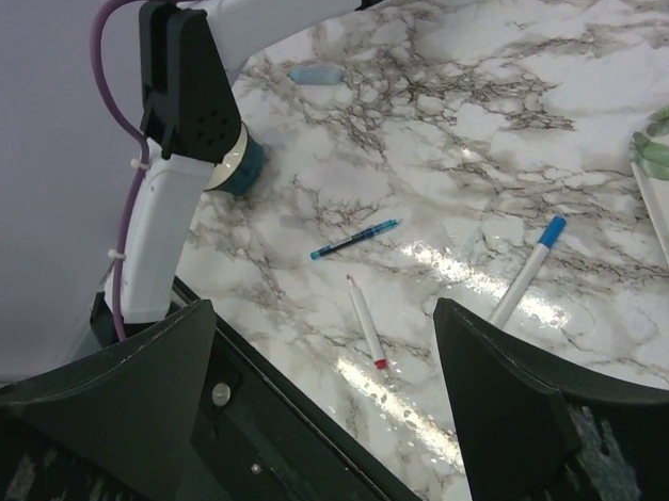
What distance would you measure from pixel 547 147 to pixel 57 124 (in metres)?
0.649

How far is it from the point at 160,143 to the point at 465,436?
38.8 cm

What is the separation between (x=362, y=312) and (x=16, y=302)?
583 millimetres

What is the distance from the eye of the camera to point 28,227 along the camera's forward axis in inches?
25.13

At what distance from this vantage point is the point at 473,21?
50.5 cm

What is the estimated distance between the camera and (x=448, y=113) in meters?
0.484

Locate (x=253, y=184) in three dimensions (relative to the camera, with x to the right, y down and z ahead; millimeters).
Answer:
(-115, -93, 599)

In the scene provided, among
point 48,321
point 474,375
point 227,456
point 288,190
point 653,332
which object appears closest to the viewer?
point 474,375

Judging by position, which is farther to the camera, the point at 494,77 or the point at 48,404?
the point at 494,77

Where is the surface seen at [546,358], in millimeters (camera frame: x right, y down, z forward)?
(46, 23, 89)

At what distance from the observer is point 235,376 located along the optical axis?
52.5 centimetres

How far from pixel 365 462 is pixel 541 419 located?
0.388 m

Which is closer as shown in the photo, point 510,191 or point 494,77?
point 510,191

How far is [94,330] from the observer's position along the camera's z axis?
18.49 inches

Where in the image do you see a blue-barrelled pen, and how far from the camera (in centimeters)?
[354, 238], 49.0 centimeters

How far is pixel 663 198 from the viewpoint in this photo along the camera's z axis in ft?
1.124

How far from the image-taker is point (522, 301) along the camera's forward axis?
38.0cm

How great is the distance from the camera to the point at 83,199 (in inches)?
26.62
